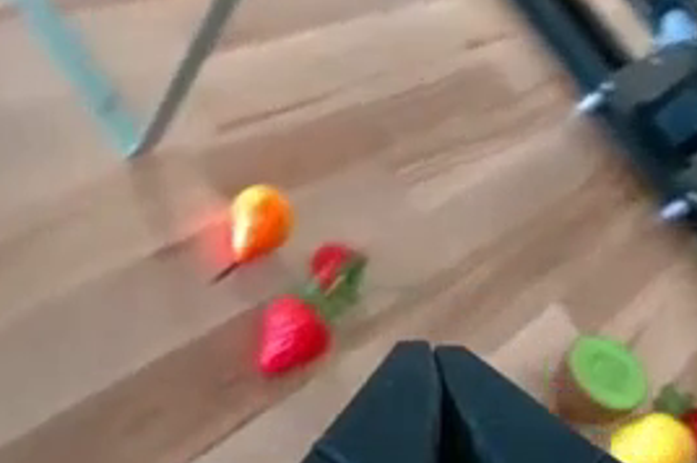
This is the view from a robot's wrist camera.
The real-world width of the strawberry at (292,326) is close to 3cm.
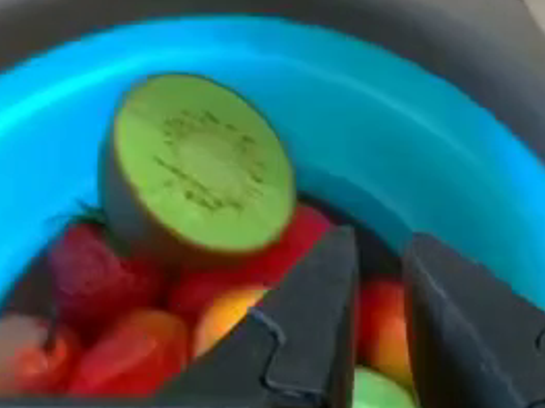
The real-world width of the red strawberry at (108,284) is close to 3cm.
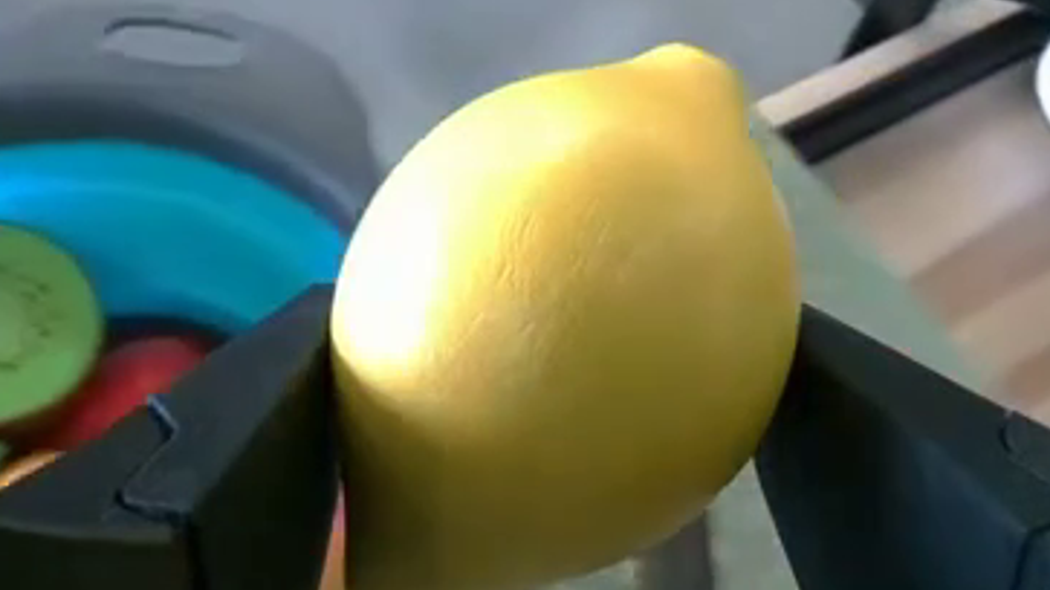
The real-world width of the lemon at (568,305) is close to 4cm.
